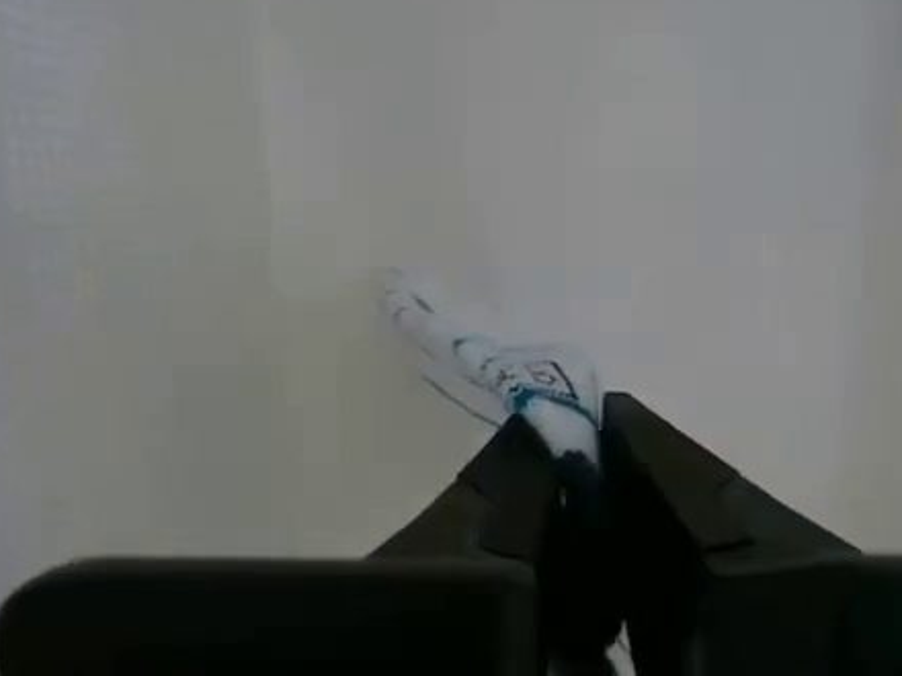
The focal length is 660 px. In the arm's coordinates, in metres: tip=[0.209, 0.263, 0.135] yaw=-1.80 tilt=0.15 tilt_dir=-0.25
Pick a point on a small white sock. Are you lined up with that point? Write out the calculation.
Small white sock: pixel (558, 427)
Where the gripper would land: (535, 284)
Gap right in the image ≈ -0.004 m
Gap up in the image ≈ 0.007 m (measured parallel to the ground, though from here the point appears below the landing spot)
Image right, in the arm's axes = (cos(yaw), sin(yaw)) = (cos(-1.80), sin(-1.80)) = (-0.227, -0.974)
Image up, in the arm's axes = (-sin(yaw), cos(yaw)) = (0.974, -0.227)
Move = gap right · image right + gap up · image up = -0.004 · (-0.227, -0.974) + 0.007 · (0.974, -0.227) = (0.008, 0.002) m
Target = tip + move = (0.209, 0.263) + (0.008, 0.002) = (0.217, 0.265) m
Length of the move = √(0.008² + 0.002²) = 0.008 m
Lined up (within 0.02 m)? 0.008 < 0.02, so yes
